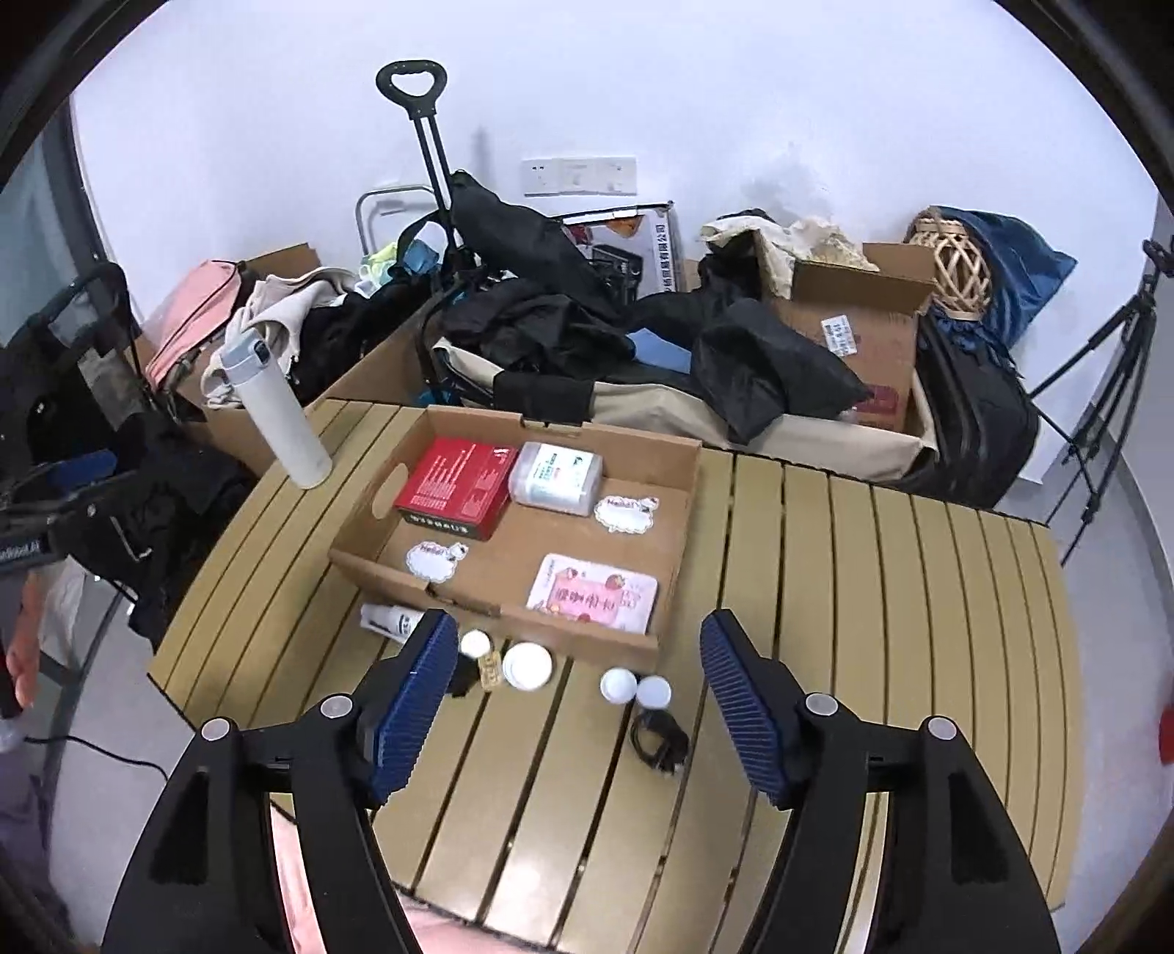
Prompt: Suppose the pink pack located at (593,593) gets towed away from the white thermos. Which side of the pink pack located at (593,593) is at the back, right or left? Return JSON.
Response: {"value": "left"}

Prompt: If the arm swaps the places of the white tube and the pink pack located at (593,593), which way does the pink pack located at (593,593) travel in the image, left or right? Return JSON.
Response: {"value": "left"}

Prompt: Mirror this picture across its horizontal midline: is the white tube now right or left of centre? Return JSON.
Response: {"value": "left"}

